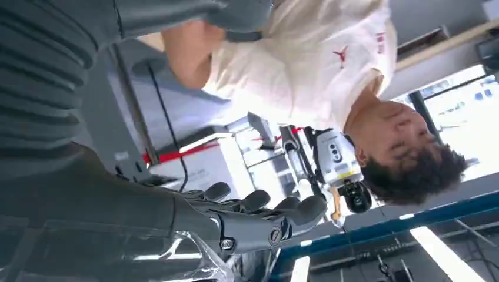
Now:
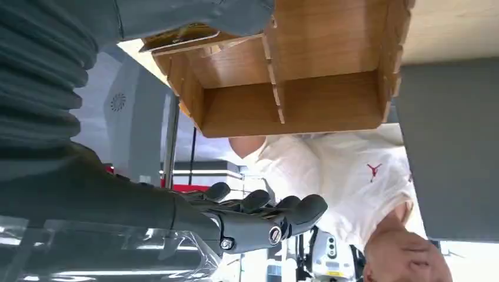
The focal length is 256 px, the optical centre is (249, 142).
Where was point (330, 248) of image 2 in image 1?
[333, 153]
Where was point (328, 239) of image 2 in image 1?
[329, 147]
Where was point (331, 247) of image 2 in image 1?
[334, 152]
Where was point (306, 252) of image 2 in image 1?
[314, 168]
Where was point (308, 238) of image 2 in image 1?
[311, 154]
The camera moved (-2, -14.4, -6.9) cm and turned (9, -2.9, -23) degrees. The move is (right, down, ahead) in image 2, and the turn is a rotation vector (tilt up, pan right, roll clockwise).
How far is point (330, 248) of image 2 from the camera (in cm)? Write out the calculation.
Same point in image 1: (333, 153)
Lens distortion: small
With the camera's turn undone = (333, 153) rotated by (-9, 2.9, 23) degrees = (330, 230)
Shift in y = 230 − 248 = -18 px
Pixels from centre = 230 − 142 = 88 px
Depth = (focal length × move down − pixels from centre × move ahead) / shift = (256 × (-14.4) − 88 × (-6.9)) / (-18) = (-3686.4 − (-607.2)) / (-18) = -3079.2 / (-18) = 171.1 cm
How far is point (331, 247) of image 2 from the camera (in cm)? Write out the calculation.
Same point in image 1: (334, 152)
Lens distortion: small
With the camera's turn undone = (334, 152) rotated by (-9, 2.9, 23) degrees = (332, 229)
Shift in y = 229 − 247 = -18 px
Pixels from centre = 229 − 142 = 87 px
Depth = (focal length × move down − pixels from centre × move ahead) / shift = (256 × (-14.4) − 87 × (-6.9)) / (-18) = (-3686.4 − (-600.3)) / (-18) = -3086.1 / (-18) = 171.4 cm
